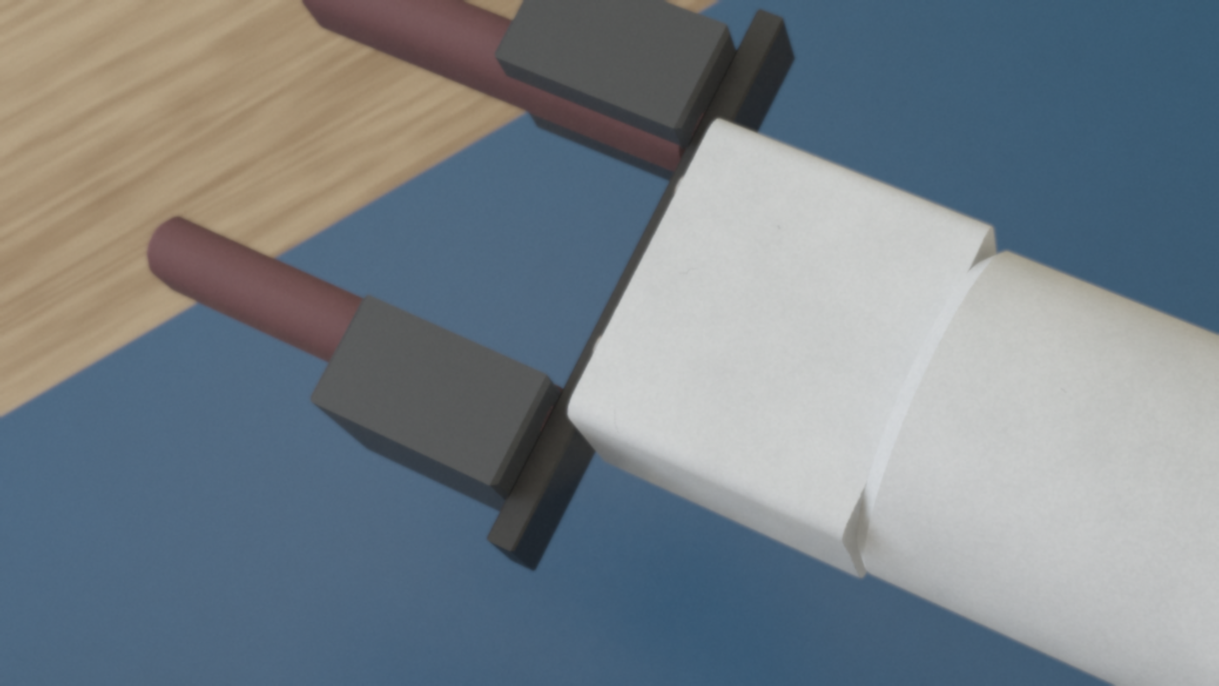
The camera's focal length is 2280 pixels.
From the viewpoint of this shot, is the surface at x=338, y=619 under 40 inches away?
Yes

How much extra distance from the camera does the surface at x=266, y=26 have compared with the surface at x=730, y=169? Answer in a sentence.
The distance from the camera to the surface at x=266, y=26 minus the distance to the surface at x=730, y=169 comes out to 49.6 inches.

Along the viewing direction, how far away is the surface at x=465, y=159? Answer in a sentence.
The surface at x=465, y=159 has a depth from the camera of 24.6 inches.

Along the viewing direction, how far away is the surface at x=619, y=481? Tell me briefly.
The surface at x=619, y=481 is at a depth of 23.0 inches.

